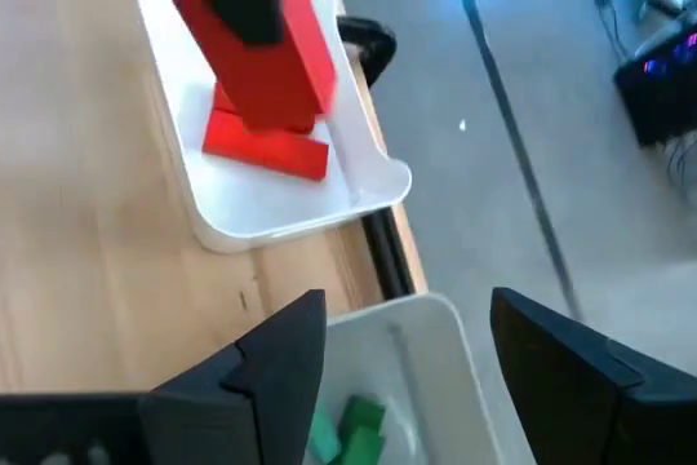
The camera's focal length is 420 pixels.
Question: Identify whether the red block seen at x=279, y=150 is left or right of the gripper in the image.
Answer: left

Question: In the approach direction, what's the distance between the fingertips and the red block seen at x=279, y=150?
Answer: 0.227 metres

